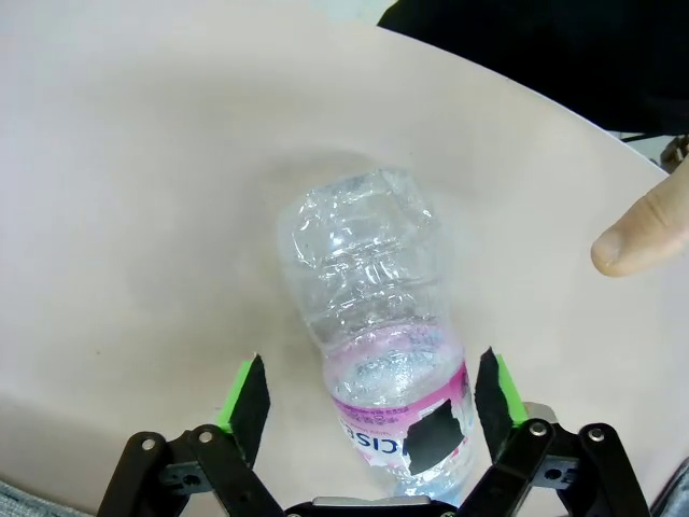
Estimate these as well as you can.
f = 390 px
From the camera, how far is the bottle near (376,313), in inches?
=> 5 inches
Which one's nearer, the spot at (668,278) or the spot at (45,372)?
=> the spot at (45,372)
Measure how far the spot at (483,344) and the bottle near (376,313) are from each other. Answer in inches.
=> 4 inches
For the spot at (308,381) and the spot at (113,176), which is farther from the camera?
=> the spot at (308,381)
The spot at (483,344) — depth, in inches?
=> 7 inches
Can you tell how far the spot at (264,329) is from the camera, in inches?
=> 6 inches
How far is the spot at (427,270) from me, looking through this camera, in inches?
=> 5 inches
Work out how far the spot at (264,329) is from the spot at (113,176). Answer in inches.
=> 4 inches
